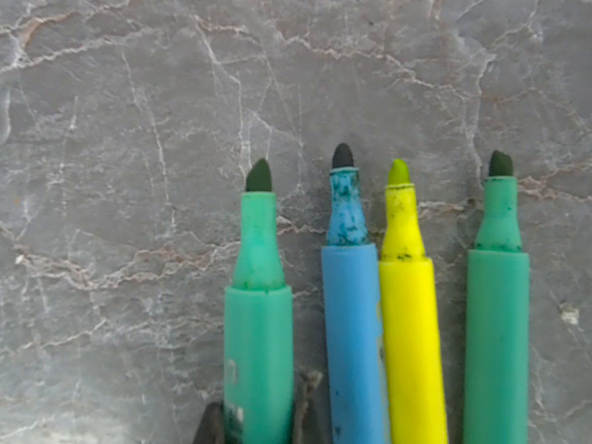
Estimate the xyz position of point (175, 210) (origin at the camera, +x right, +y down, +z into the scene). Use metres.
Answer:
(-0.034, -0.003, 0.109)

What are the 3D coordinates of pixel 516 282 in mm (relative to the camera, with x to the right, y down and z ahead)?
(57, 15, 112)

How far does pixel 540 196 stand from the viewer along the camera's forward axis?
128mm

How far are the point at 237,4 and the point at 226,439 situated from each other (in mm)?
106

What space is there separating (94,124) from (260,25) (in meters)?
0.055

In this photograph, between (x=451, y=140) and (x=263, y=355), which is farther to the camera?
(x=451, y=140)

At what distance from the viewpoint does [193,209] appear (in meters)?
0.110

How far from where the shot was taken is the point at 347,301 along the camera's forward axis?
0.104 metres

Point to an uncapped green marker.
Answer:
(258, 301)

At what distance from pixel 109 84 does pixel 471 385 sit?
127 millimetres

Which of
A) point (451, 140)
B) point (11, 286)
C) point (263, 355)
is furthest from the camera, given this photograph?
point (451, 140)

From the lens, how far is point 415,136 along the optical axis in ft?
0.399

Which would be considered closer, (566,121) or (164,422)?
(164,422)

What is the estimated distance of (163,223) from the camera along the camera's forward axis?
0.357ft

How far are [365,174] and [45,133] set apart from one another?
0.092 m

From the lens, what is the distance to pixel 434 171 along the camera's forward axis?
4.83 inches

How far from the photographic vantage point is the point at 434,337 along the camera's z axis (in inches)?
4.25

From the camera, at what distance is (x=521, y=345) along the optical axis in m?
0.112
